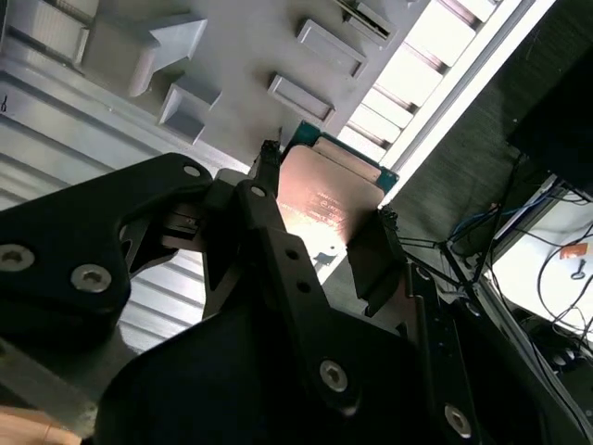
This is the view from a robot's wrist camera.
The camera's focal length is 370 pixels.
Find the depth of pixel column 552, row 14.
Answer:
~101.9 cm
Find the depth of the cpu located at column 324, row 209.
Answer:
~14.7 cm
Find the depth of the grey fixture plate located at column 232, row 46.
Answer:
~29.6 cm
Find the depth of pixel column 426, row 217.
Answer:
~138.3 cm
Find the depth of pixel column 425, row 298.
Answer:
~10.2 cm
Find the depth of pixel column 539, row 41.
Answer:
~105.5 cm
